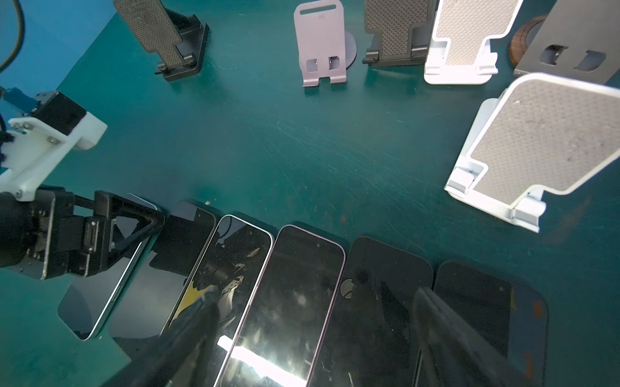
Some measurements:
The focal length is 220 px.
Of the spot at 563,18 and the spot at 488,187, the spot at 488,187 is lower.
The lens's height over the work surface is 0.220 metres.
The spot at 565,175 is 0.054 metres above the work surface.
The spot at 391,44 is 0.029 metres above the work surface.
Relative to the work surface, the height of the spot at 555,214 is 0.000 metres.
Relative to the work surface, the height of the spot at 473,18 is 0.055 metres.
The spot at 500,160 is 0.049 metres above the work surface.
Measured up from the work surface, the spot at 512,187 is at 0.032 metres.
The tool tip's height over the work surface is 0.117 metres.
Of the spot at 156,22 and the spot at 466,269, the spot at 156,22 is higher.
